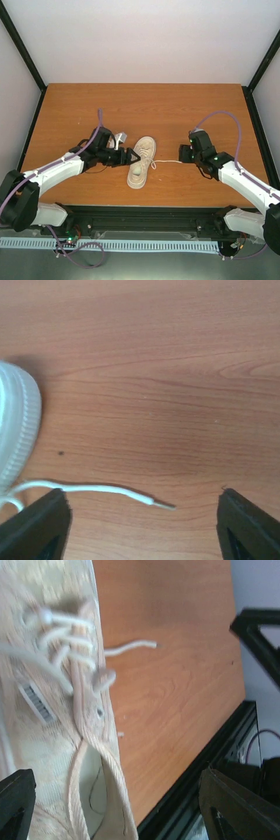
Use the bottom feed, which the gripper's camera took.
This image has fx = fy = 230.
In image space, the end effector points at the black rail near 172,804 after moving down.
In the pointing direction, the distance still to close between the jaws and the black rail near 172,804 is 165 mm.
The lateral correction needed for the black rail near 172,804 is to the right.
